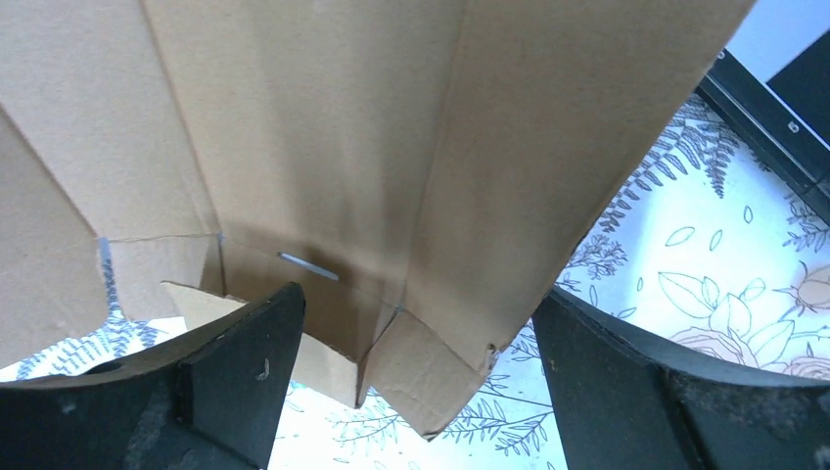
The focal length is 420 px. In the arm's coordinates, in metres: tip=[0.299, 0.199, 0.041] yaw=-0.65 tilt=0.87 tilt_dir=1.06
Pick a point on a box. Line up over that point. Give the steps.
Box: at (511, 88)
Where the gripper would land: (416, 291)
Error right in the image ~ 0.029 m
Error up in the image ~ 0.049 m
Image right, in the arm's axes = (cos(yaw), sin(yaw)) = (cos(-0.65), sin(-0.65)) = (0.796, -0.605)
Image up, in the arm's axes = (-sin(yaw), cos(yaw)) = (0.605, 0.796)
Move = error right * image right + error up * image up = 0.029 * (0.796, -0.605) + 0.049 * (0.605, 0.796) = (0.053, 0.021) m
New position = tip + move = (0.299, 0.199) + (0.053, 0.021) = (0.352, 0.220) m
Distance to move = sqrt(0.053**2 + 0.021**2) = 0.057 m
Lined up before the move (within 0.02 m)? 0.057 >= 0.02, so no
